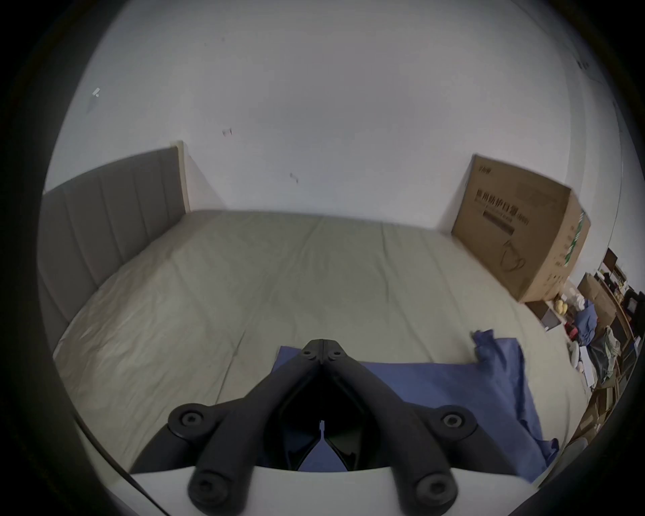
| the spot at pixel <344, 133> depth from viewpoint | 28.0 in |
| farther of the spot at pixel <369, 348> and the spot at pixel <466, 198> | the spot at pixel <466, 198> |
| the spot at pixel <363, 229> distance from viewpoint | 31.5 in |
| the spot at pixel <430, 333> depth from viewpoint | 14.2 in |
